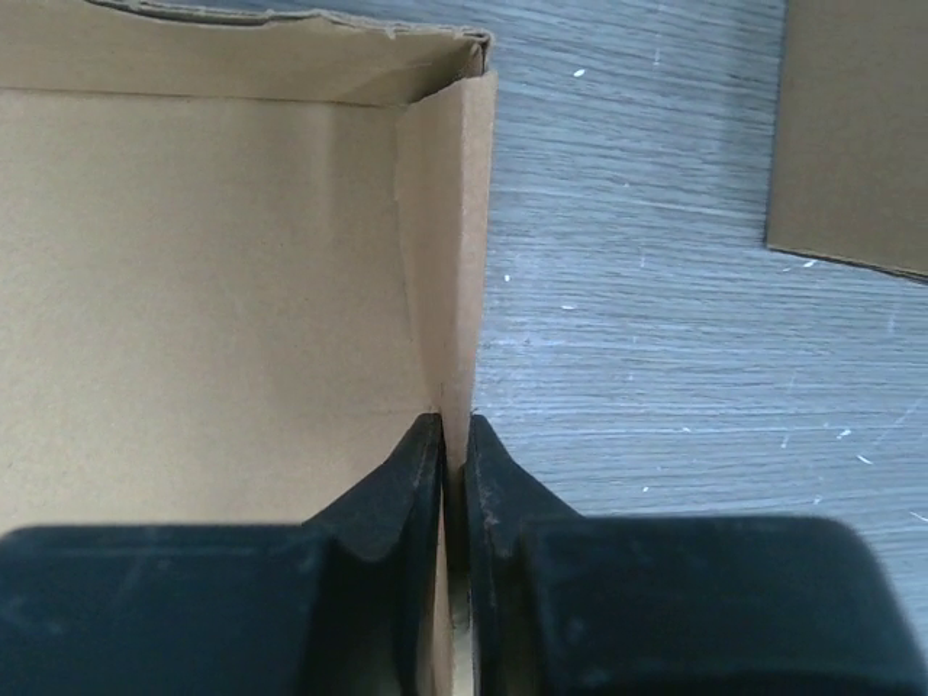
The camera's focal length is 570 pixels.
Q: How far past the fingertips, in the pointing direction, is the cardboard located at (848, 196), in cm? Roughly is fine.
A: 4 cm
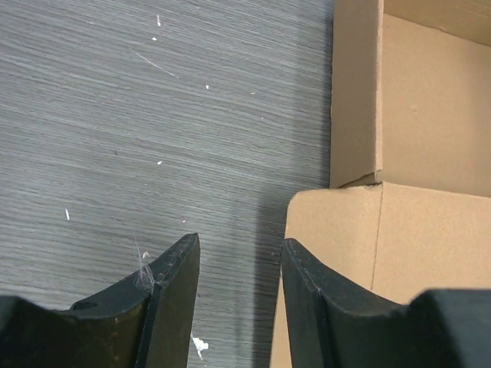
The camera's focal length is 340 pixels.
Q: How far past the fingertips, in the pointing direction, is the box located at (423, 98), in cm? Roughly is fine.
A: 19 cm
